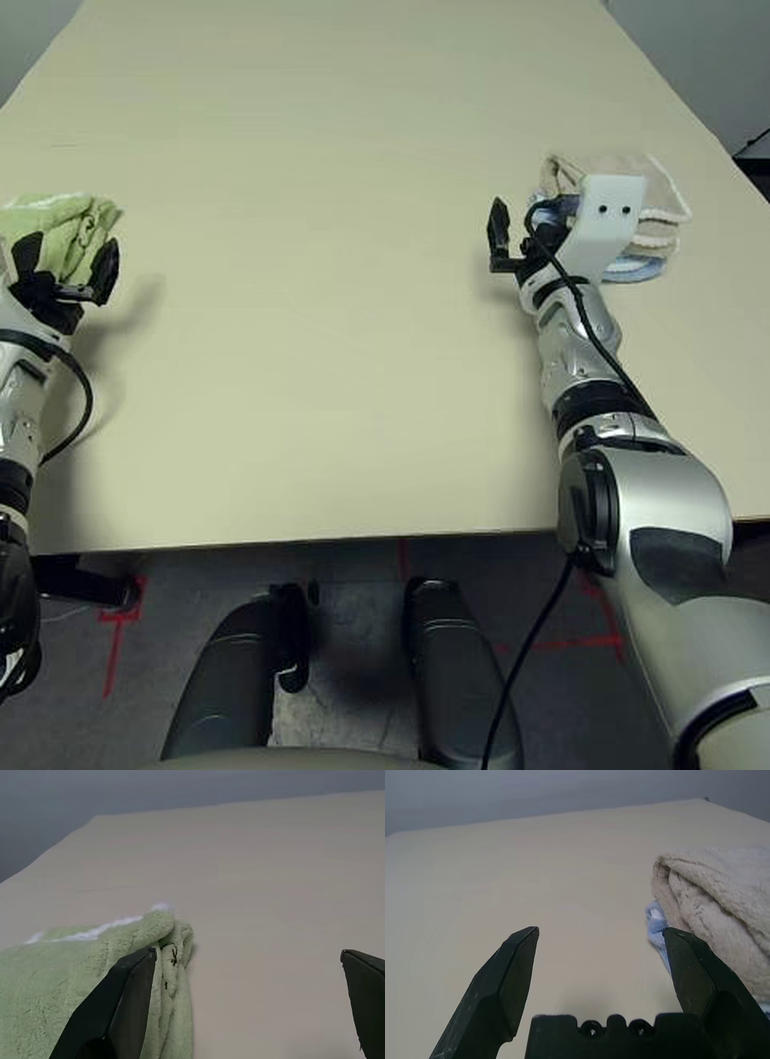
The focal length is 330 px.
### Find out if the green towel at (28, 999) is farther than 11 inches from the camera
no

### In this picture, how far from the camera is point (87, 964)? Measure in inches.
7.1 inches

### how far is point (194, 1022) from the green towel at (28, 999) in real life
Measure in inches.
3.8 inches

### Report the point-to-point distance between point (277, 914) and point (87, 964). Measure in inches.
8.2 inches

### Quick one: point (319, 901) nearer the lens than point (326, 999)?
no

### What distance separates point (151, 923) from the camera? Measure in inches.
9.0 inches

